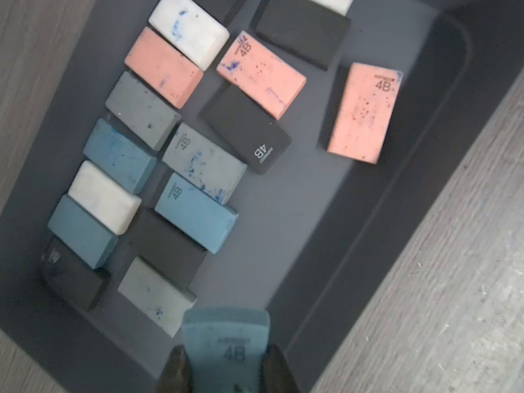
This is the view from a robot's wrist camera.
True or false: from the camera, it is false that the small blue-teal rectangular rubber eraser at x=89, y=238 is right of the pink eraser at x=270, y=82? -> true
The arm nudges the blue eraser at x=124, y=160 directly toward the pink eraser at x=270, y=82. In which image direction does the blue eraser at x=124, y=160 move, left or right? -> right
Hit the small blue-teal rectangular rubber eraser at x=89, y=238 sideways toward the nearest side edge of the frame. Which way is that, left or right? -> left
